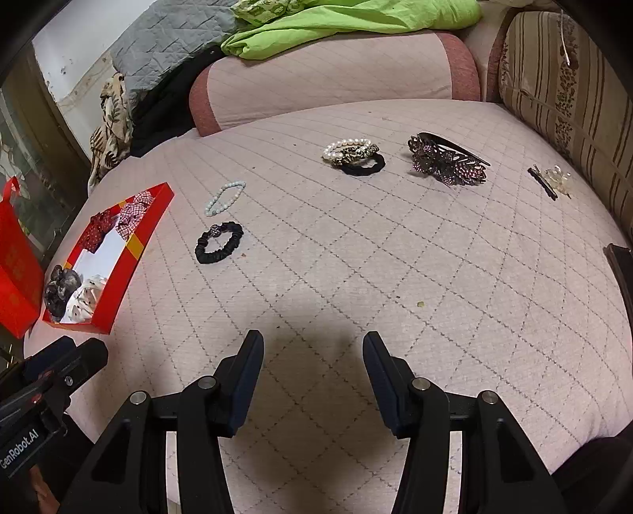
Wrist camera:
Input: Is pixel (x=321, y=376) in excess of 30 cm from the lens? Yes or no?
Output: no
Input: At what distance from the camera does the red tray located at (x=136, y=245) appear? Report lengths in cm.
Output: ~26.5 cm
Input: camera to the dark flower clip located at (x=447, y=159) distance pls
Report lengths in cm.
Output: ~20.8 cm
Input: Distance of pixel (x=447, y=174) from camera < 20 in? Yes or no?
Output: yes
